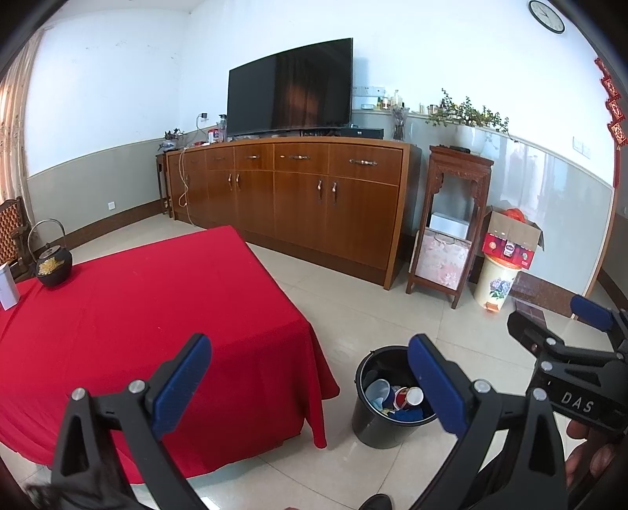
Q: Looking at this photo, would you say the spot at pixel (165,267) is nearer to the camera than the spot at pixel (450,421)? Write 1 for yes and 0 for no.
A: 0
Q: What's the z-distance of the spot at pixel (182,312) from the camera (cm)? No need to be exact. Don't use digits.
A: Thirty-seven centimetres.
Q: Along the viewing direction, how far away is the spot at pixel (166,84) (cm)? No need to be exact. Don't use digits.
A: One hundred ninety centimetres.
